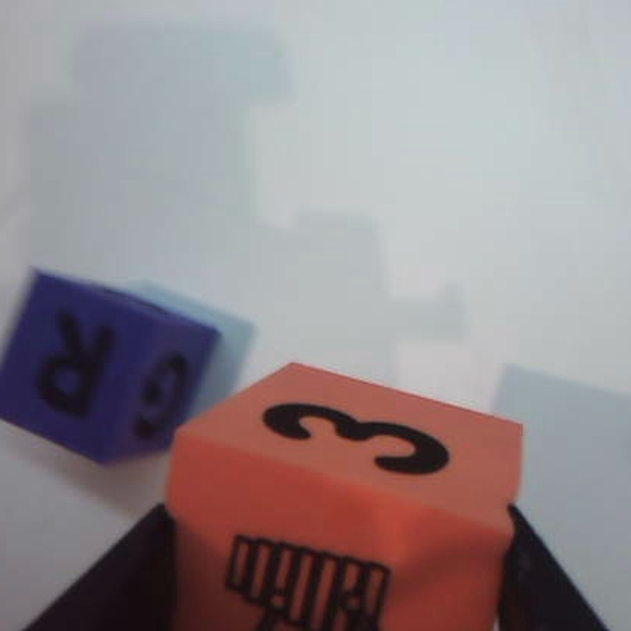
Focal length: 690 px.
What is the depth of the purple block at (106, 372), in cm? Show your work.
True size: about 7.0 cm
Edges: (11, 332), (192, 409)
Apparent size = sqrt((192 - 11)^2 + (409 - 332)^2) = 197 px
Distance = focal length * true size / apparent size = 690 * 7.0 / 197 = 24.5 cm
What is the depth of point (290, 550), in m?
0.090
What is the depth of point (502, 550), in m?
0.088
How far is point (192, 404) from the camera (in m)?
0.275
